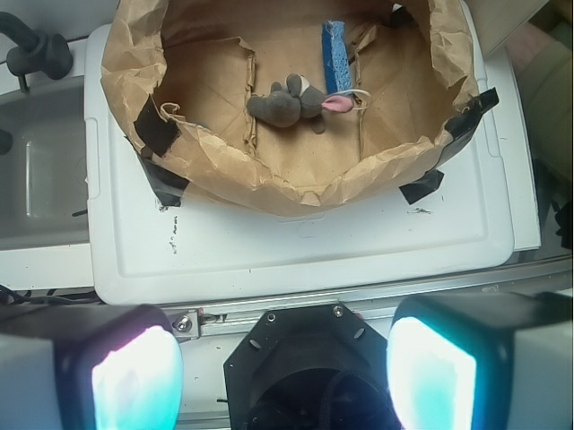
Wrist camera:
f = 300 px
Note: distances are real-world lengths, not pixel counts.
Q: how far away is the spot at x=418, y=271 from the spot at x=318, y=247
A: Around 95 mm.
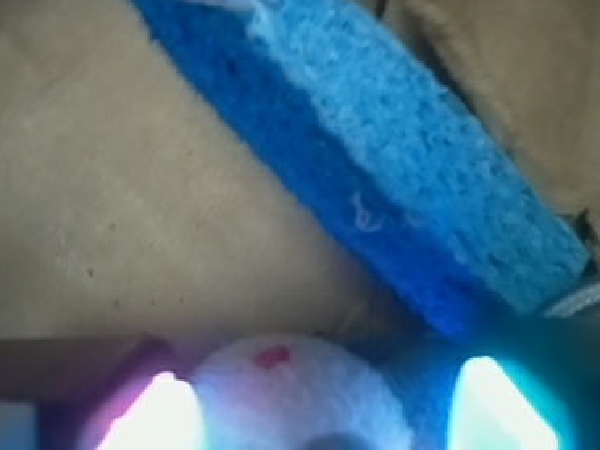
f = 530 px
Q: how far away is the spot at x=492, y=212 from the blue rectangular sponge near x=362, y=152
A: Around 17 mm.
